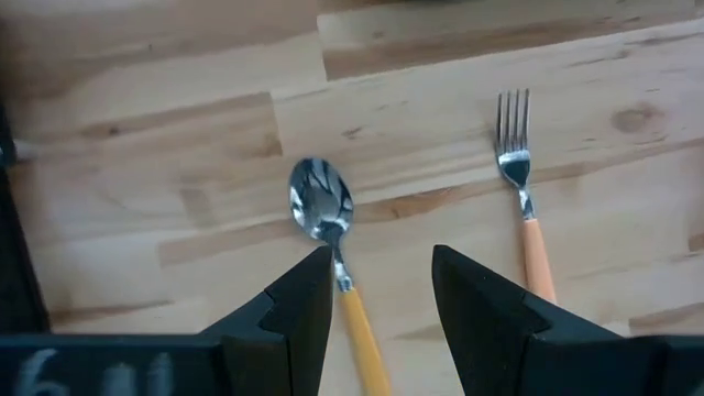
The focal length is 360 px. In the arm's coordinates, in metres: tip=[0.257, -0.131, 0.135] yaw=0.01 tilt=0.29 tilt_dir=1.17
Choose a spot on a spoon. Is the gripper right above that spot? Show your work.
Spoon: at (319, 193)
Going straight down, the gripper lands at: (346, 210)
Offset right in the image ≈ -0.018 m
Offset up in the image ≈ 0.013 m
Image right, in the arm's axes = (cos(yaw), sin(yaw)) = (cos(0.01), sin(0.01)) = (1.000, 0.010)
Image up, in the arm's axes = (-sin(yaw), cos(yaw)) = (-0.010, 1.000)
Move = offset right × image right + offset up × image up = -0.018 × (1.000, 0.010) + 0.013 × (-0.010, 1.000) = (-0.018, 0.013) m
Target = tip + move = (0.257, -0.131) + (-0.018, 0.013) = (0.239, -0.118) m
Length of the move = √((-0.018)² + 0.013²) = 0.022 m
Lined up (within 0.02 m)? 0.022 ≥ 0.02, so no
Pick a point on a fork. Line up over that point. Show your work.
Fork: at (512, 113)
Going straight down, the gripper lands at: (346, 210)
Offset right in the image ≈ 0.124 m
Offset up in the image ≈ 0.070 m
Image right, in the arm's axes = (cos(yaw), sin(yaw)) = (cos(0.01), sin(0.01)) = (1.000, 0.010)
Image up, in the arm's axes = (-sin(yaw), cos(yaw)) = (-0.010, 1.000)
Move = offset right × image right + offset up × image up = 0.124 × (1.000, 0.010) + 0.070 × (-0.010, 1.000) = (0.123, 0.071) m
Target = tip + move = (0.257, -0.131) + (0.123, 0.071) = (0.380, -0.060) m
Length of the move = √(0.123² + 0.071²) = 0.142 m
Lined up before moving (within 0.02 m)? 0.142 ≥ 0.02, so no
